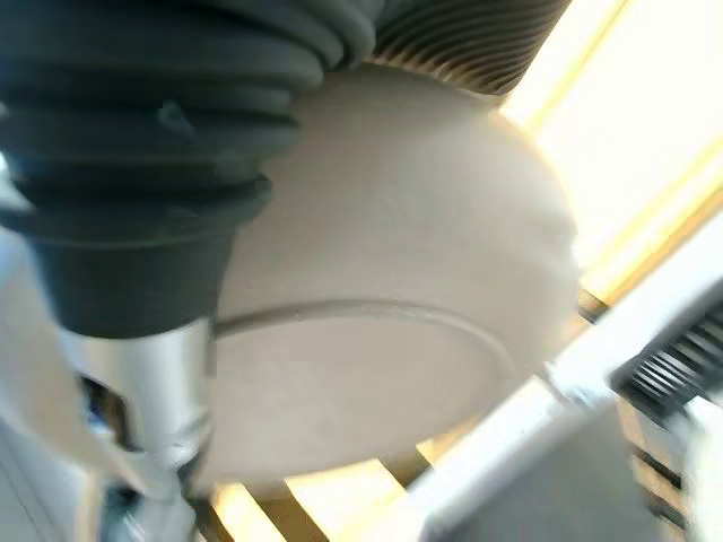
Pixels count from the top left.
What's the camera's distance to the spot at column 461, row 159?

About 11.2 centimetres.

Depth check: is the spot at column 449, row 23 in front of the spot at column 454, row 158 from the camera's point of view? (yes/no)

Yes.

How far from the camera would you say the spot at column 382, row 280 is?

About 11.6 centimetres.

What's the camera depth reading for the spot at column 643, row 122?

About 79.7 centimetres.

Along the viewing direction, how far away is the spot at column 399, row 331?

About 12.7 centimetres.

Need depth of the spot at column 459, row 42 from the camera.

About 8.8 centimetres.

